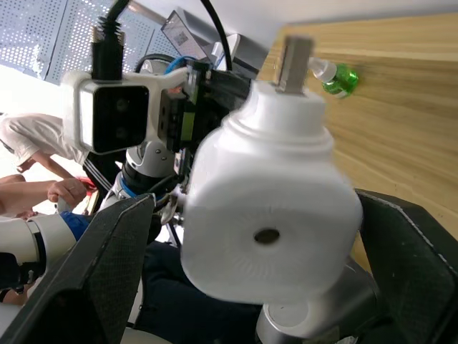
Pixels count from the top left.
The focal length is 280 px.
### To grasp the bottle located at x=339, y=79, what opening width is needed? Answer in metres.
0.040

### Could you tell me how long the bottle located at x=339, y=79 is in the real world? Answer in metres.
0.062

### How far is the bottle located at x=339, y=79 from me, looking through this camera? Answer in metres.
0.388

